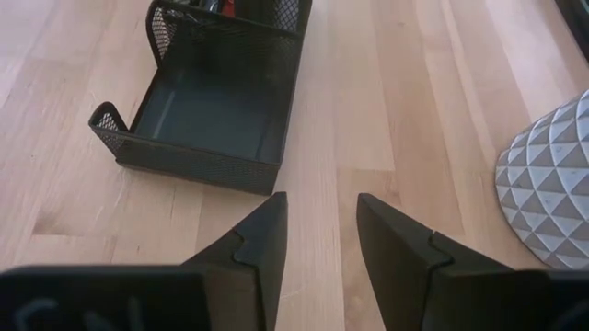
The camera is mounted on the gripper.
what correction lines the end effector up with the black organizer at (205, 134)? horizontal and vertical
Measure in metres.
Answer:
left: 0.074, then up: 0.001
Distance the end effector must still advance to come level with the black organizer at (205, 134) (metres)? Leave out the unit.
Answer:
0.111
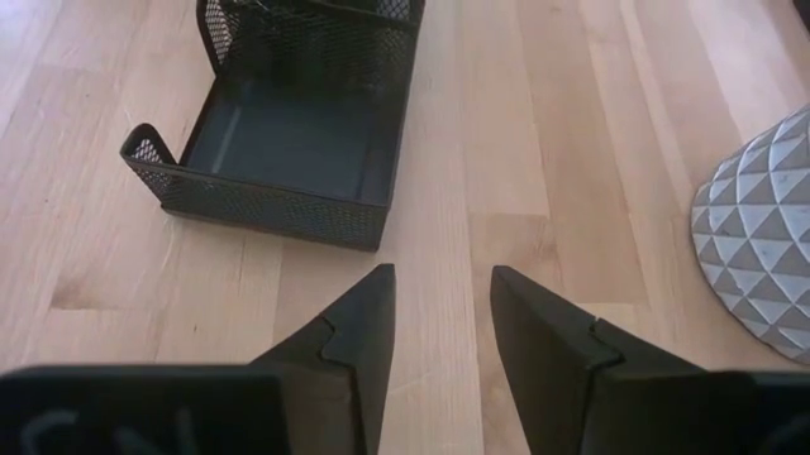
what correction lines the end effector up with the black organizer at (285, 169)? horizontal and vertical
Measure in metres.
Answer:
left: 0.072, then up: 0.009
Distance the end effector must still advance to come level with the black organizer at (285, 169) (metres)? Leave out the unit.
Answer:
0.111
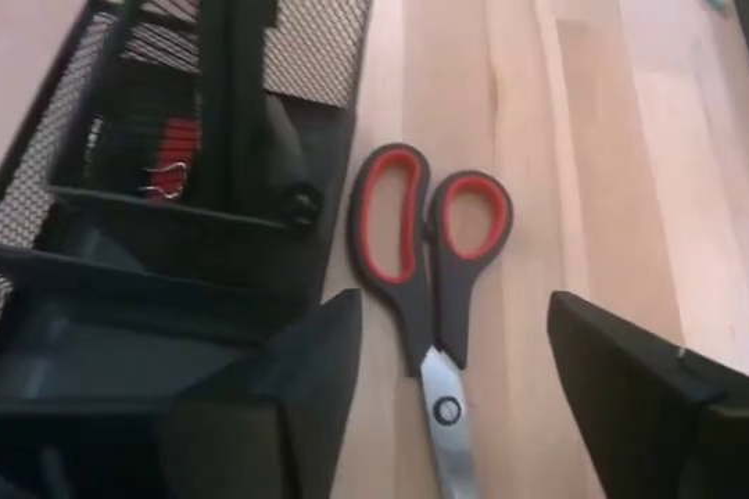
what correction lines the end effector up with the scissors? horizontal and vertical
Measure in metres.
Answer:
left: 0.002, then down: 0.042
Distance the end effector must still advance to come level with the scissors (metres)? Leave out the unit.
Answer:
0.061
